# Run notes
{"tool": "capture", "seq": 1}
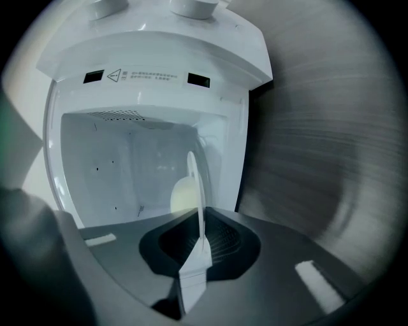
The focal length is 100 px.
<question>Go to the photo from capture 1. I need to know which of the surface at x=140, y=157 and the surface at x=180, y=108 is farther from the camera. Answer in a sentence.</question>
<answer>For the surface at x=140, y=157 versus the surface at x=180, y=108, the deeper object is the surface at x=140, y=157.</answer>
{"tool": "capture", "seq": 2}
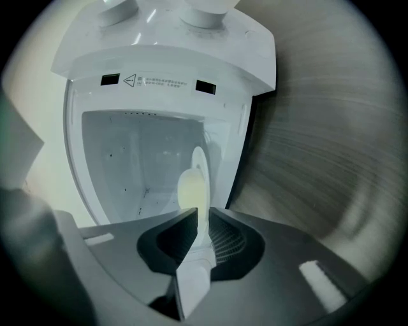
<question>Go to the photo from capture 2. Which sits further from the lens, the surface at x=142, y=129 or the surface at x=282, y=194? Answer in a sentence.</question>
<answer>Given the surface at x=282, y=194 and the surface at x=142, y=129, the farther one from the lens is the surface at x=142, y=129.</answer>
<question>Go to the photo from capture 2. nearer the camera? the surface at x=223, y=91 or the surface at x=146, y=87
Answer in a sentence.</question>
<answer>Of the surface at x=146, y=87 and the surface at x=223, y=91, the one nearer the lens is the surface at x=146, y=87.</answer>
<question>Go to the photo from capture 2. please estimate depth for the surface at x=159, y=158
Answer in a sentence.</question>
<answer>The surface at x=159, y=158 is at a depth of 34.6 cm.</answer>
